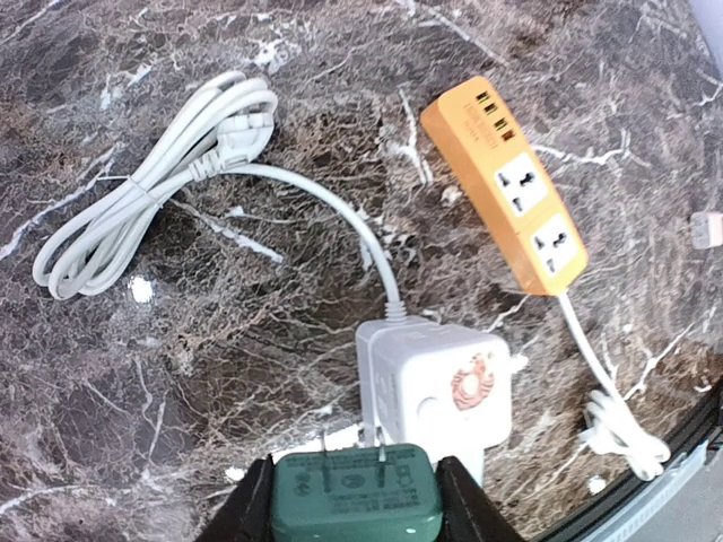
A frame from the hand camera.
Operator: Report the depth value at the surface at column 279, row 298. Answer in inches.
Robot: 9.3 in
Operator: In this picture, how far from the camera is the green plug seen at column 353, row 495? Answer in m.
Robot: 0.080 m
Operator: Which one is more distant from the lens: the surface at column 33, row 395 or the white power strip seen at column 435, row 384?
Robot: The surface at column 33, row 395
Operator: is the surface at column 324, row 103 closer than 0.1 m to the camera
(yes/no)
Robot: No
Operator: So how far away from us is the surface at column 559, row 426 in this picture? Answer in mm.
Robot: 286 mm
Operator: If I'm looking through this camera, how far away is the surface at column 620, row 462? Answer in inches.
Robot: 12.2 in
